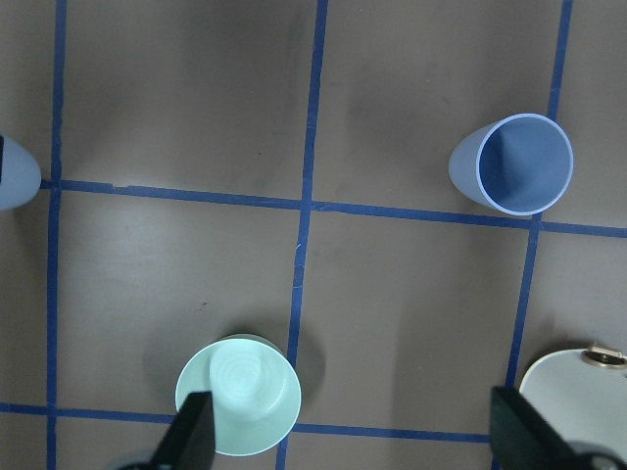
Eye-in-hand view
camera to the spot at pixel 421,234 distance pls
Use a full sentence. The spot at pixel 421,234 appears at a camera distance of 46.6 centimeters.
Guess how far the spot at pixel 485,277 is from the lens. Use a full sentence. The estimated depth of the spot at pixel 485,277 from the camera is 47.5 centimeters.
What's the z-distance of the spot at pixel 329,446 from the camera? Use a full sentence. The spot at pixel 329,446 lies at roughly 49.4 centimeters from the camera.
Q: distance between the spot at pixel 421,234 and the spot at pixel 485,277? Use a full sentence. Measured point to point, the spot at pixel 421,234 and the spot at pixel 485,277 are 8.2 centimeters apart.
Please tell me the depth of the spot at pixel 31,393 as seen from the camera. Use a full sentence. The distance from the camera to the spot at pixel 31,393 is 47.3 centimeters.
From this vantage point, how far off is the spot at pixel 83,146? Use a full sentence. The camera is separated from the spot at pixel 83,146 by 44.1 centimeters.
